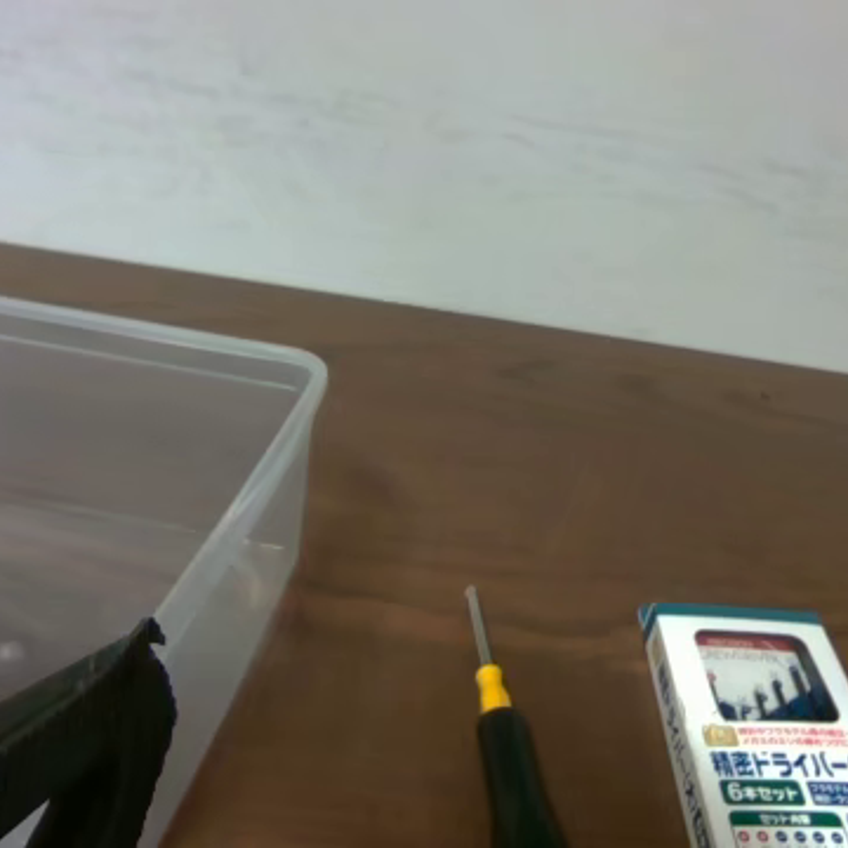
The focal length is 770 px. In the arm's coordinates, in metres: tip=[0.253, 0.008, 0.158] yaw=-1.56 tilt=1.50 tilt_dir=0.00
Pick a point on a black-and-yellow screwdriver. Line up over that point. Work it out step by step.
Black-and-yellow screwdriver: at (512, 757)
Where the gripper would land: below the picture
Gap right in the picture ≈ 0.014 m
Gap up in the picture ≈ 0.116 m
Picture right, in the arm's axes = (cos(yaw), sin(yaw)) = (cos(-1.56), sin(-1.56)) = (0.011, -1.000)
Picture up, in the arm's axes = (-sin(yaw), cos(yaw)) = (1.000, 0.011)
Move = gap right × picture right + gap up × picture up = 0.014 × (0.011, -1.000) + 0.116 × (1.000, 0.011) = (0.116, -0.013) m
New position = tip + move = (0.253, 0.008) + (0.116, -0.013) = (0.369, -0.005) m
Distance to move = √(0.116² + (-0.013)²) = 0.117 m
Already lined up (within 0.02 m)? 0.117 ≥ 0.02, so no
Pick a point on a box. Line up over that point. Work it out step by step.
Box: at (778, 757)
Where the gripper would land: below the picture
Gap right in the picture ≈ 0.109 m
Gap up in the picture ≈ 0.116 m
Picture right, in the arm's axes = (cos(yaw), sin(yaw)) = (cos(-1.56), sin(-1.56)) = (0.011, -1.000)
Picture up, in the arm's axes = (-sin(yaw), cos(yaw)) = (1.000, 0.011)
Move = gap right × picture right + gap up × picture up = 0.109 × (0.011, -1.000) + 0.116 × (1.000, 0.011) = (0.117, -0.108) m
New position = tip + move = (0.253, 0.008) + (0.117, -0.108) = (0.370, -0.100) m
Distance to move = √(0.117² + (-0.108)²) = 0.159 m
Already lined up (within 0.02 m)? 0.159 ≥ 0.02, so no
